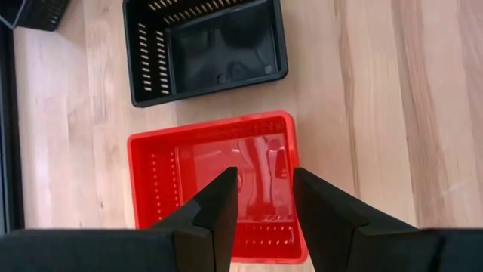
**Question:** Which direction in the image should the red basket at column 179, row 156 move to be in line with the gripper? Say right or left.
**Answer:** right

**Question:** Is the gripper positioned left of the black basket at column 207, row 44? Return a boolean.
**Answer:** false

**Question:** Against the black basket at column 207, row 44, is the red basket at column 179, row 156 down or up in the picture?
**Answer:** down

